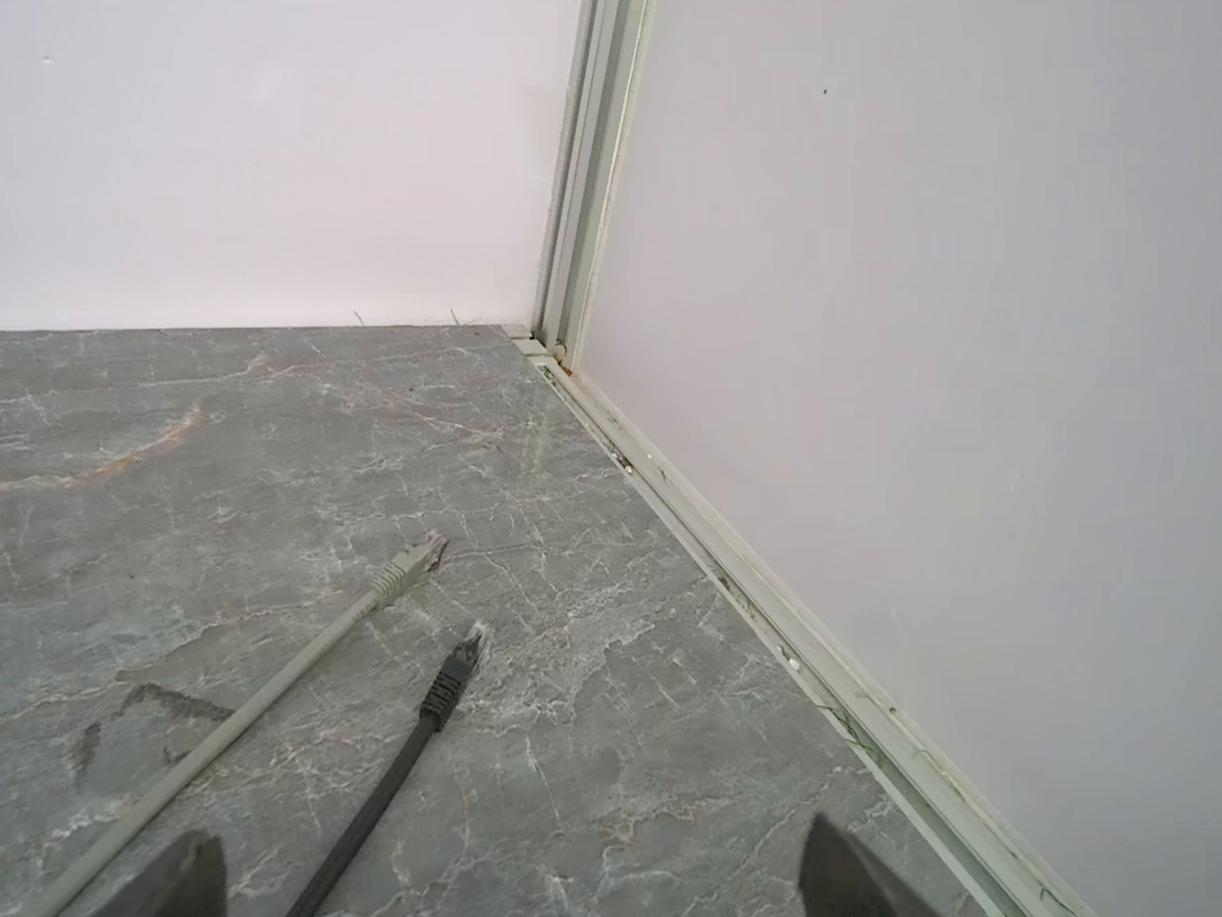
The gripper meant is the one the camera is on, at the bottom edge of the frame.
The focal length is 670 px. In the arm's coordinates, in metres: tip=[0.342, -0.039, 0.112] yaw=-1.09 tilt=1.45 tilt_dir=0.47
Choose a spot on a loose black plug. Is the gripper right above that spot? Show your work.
Loose black plug: at (456, 671)
Spot straight below the gripper: below the image
Offset right in the image ~ -0.007 m
Offset up in the image ~ 0.114 m
Image right, in the arm's axes = (cos(yaw), sin(yaw)) = (cos(-1.09), sin(-1.09)) = (0.462, -0.887)
Image up, in the arm's axes = (-sin(yaw), cos(yaw)) = (0.887, 0.462)
Move = offset right * image right + offset up * image up = -0.007 * (0.462, -0.887) + 0.114 * (0.887, 0.462) = (0.098, 0.059) m
Goal = tip + move = (0.342, -0.039) + (0.098, 0.059) = (0.440, 0.020) m
Distance to move = sqrt(0.098**2 + 0.059**2) = 0.114 m
Lined up (within 0.02 m)? 0.114 >= 0.02, so no
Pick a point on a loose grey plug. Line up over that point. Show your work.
Loose grey plug: at (415, 565)
Spot straight below the gripper: below the image
Offset right in the image ~ -0.028 m
Offset up in the image ~ 0.167 m
Image right, in the arm's axes = (cos(yaw), sin(yaw)) = (cos(-1.09), sin(-1.09)) = (0.462, -0.887)
Image up, in the arm's axes = (-sin(yaw), cos(yaw)) = (0.887, 0.462)
Move = offset right * image right + offset up * image up = -0.028 * (0.462, -0.887) + 0.167 * (0.887, 0.462) = (0.135, 0.102) m
Goal = tip + move = (0.342, -0.039) + (0.135, 0.102) = (0.477, 0.063) m
Distance to move = sqrt(0.135**2 + 0.102**2) = 0.169 m
Lined up before the move (within 0.02 m)? 0.169 >= 0.02, so no
